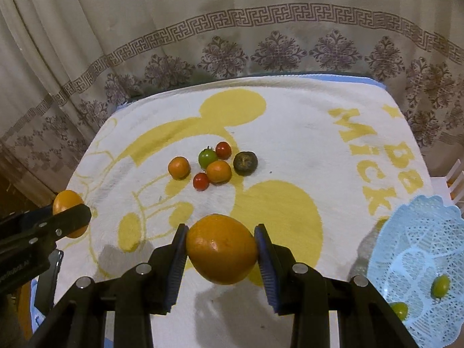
Prompt: If the orange at (221, 247) were put where the dark brown wrinkled fruit at (245, 162) is and the dark brown wrinkled fruit at (245, 162) where the orange at (221, 247) is, would the dark brown wrinkled fruit at (245, 162) be moving away from the camera?
Response: No

Prompt: Which of the dark brown wrinkled fruit at (245, 162) or the orange at (221, 247) could the wrist camera touch with a shorter straight move?
Response: The orange

